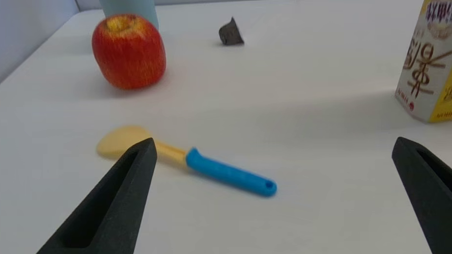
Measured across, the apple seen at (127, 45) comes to 7.3 cm.
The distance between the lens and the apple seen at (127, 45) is 32.5 cm.
